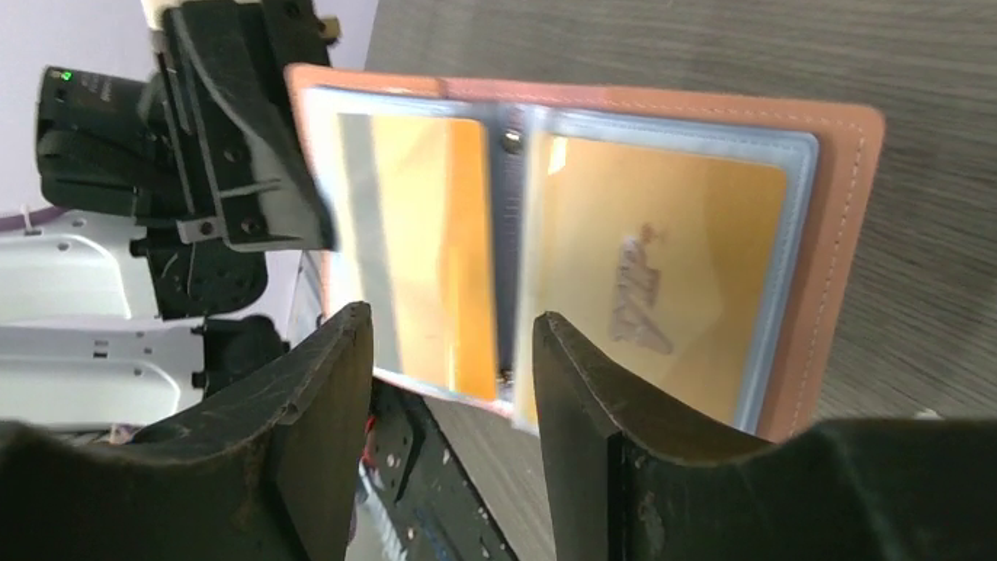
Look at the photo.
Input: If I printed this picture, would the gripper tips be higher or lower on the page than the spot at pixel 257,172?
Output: In the picture, the gripper tips appear lower than the spot at pixel 257,172.
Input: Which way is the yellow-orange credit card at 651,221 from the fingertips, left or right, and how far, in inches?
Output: 1.8 in right to line up with the yellow-orange credit card at 651,221.
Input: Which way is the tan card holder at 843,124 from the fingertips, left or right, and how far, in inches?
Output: 3.0 in right to line up with the tan card holder at 843,124.
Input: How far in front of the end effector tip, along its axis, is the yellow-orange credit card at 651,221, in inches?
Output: Looks like 0.6 in.
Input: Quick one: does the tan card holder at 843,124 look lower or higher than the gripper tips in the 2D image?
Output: In the 2D image, the tan card holder at 843,124 appears higher than the gripper tips.
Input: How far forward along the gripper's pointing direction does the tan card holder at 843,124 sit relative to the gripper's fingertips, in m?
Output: Around 0.014 m forward.
